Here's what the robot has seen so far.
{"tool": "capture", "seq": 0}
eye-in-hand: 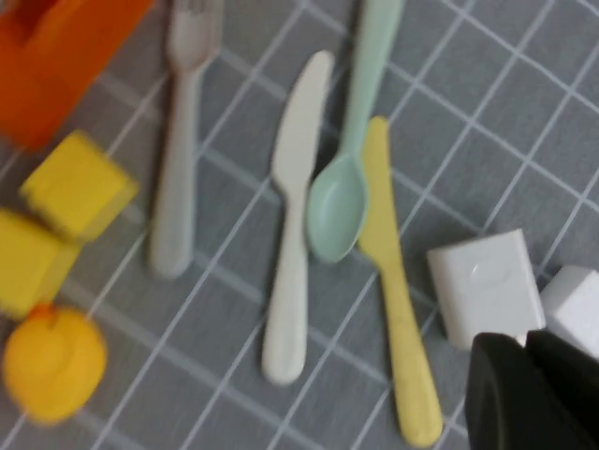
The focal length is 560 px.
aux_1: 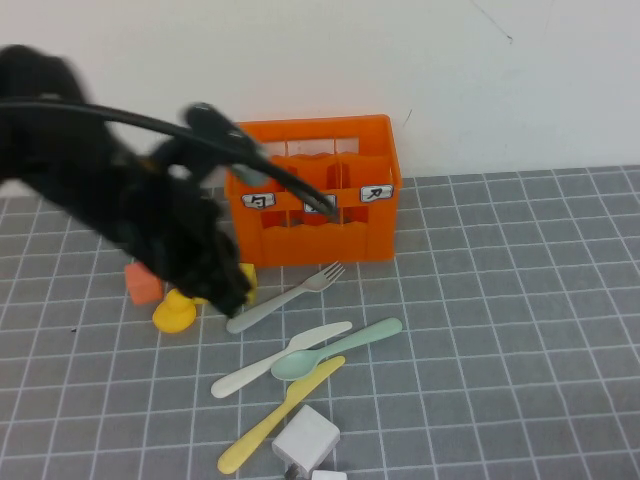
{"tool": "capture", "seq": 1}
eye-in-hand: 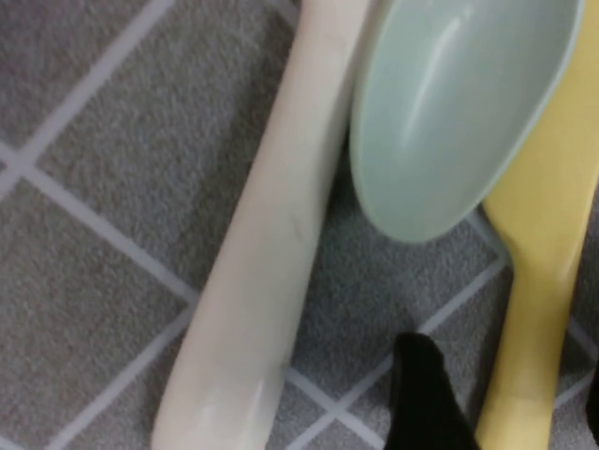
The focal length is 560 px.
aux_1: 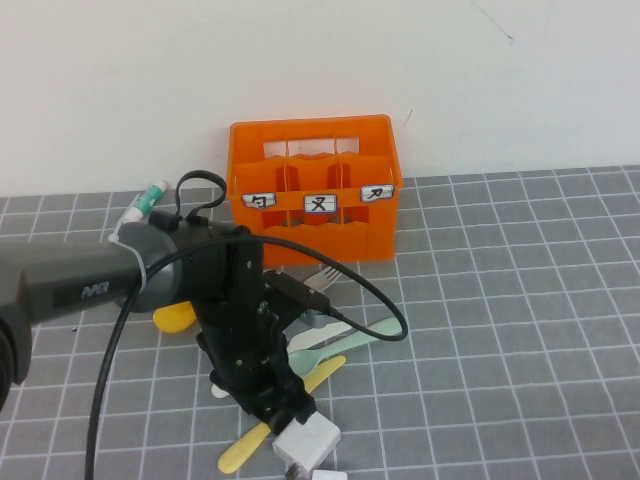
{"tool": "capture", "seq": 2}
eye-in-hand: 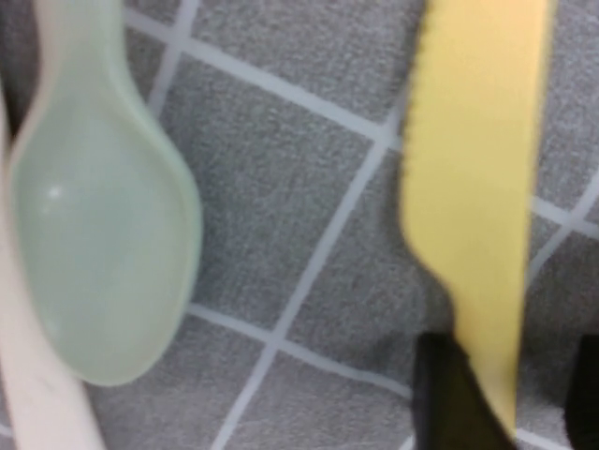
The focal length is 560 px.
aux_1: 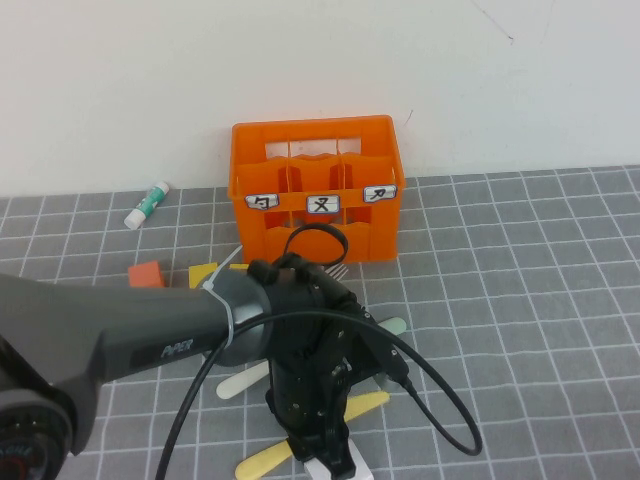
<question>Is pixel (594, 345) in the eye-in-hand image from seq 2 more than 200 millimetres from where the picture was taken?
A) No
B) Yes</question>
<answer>A)</answer>
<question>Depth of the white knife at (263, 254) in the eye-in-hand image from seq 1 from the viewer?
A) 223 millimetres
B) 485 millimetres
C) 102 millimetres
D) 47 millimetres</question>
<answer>C)</answer>
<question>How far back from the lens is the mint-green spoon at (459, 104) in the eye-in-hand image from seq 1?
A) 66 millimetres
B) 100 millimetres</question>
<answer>B)</answer>
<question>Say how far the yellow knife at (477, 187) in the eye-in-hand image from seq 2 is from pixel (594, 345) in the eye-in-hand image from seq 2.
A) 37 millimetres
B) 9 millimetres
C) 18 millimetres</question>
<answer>A)</answer>
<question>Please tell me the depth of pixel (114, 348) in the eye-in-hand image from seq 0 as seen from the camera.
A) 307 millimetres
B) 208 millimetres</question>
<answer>A)</answer>
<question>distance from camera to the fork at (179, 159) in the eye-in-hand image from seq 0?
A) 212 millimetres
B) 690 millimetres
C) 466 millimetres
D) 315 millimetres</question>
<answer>D)</answer>
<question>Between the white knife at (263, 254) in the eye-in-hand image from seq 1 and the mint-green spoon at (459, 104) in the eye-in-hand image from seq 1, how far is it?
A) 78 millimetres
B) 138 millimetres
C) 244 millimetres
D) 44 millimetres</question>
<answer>D)</answer>
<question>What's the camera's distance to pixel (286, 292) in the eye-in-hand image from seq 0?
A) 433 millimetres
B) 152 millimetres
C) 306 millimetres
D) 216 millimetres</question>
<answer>C)</answer>
